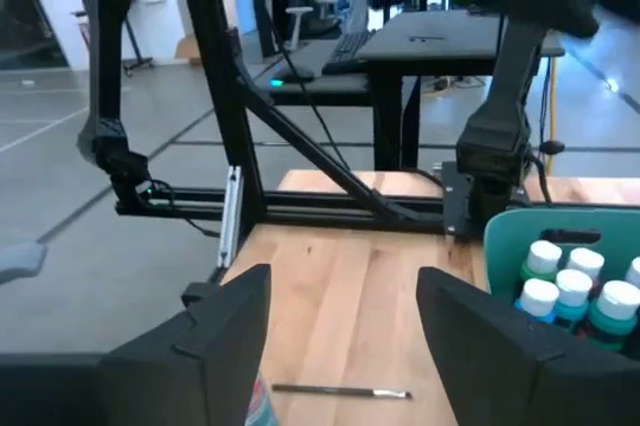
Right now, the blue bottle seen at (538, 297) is 28.9 centimeters from the gripper tips.
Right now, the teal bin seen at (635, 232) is 40.6 centimeters from the gripper tips.
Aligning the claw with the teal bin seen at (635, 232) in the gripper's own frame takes 30.6 centimeters right and 9.2 centimeters down.
